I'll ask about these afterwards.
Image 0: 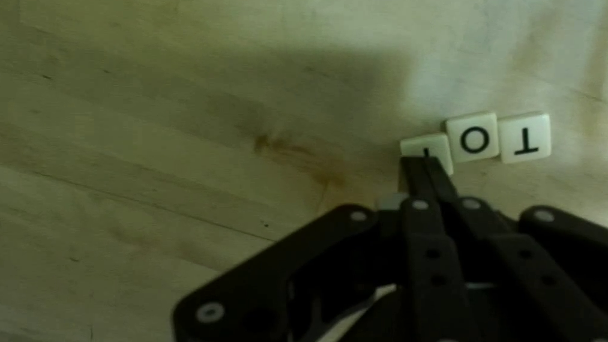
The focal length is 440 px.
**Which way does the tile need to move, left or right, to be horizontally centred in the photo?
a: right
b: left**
b

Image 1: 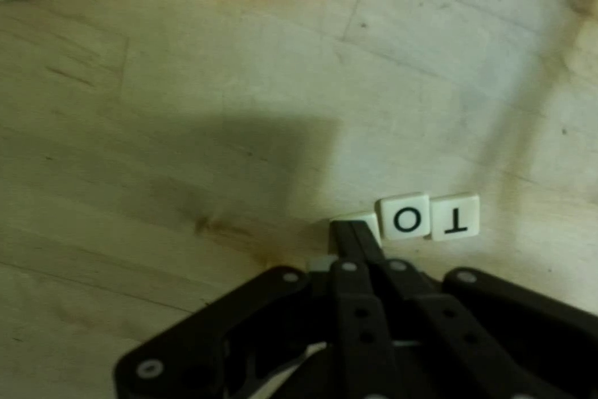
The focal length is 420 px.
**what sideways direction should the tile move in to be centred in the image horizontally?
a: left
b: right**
a

